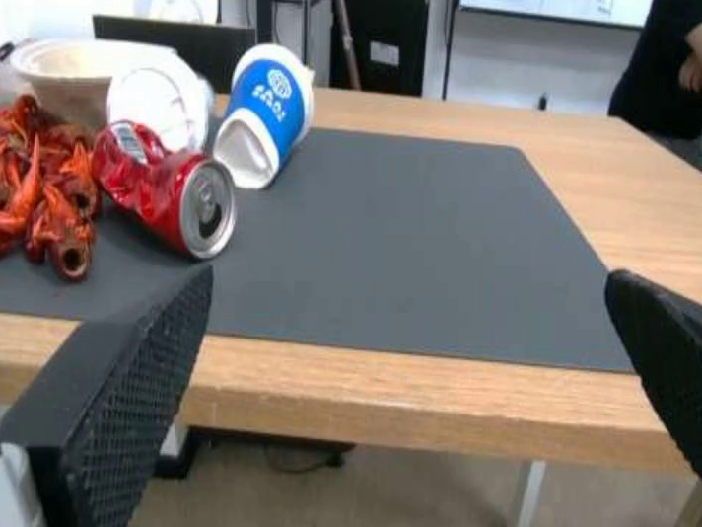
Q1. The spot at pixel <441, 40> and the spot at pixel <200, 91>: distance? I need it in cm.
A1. ~248.8 centimetres

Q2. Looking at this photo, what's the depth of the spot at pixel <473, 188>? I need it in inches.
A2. ~19.0 inches

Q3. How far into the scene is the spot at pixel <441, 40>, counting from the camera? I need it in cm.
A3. ~268.9 centimetres

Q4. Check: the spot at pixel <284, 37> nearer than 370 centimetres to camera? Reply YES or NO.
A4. YES

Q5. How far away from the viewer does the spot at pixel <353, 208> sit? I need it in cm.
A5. ~42.8 centimetres

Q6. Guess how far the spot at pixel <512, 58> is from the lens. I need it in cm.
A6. ~276.0 centimetres

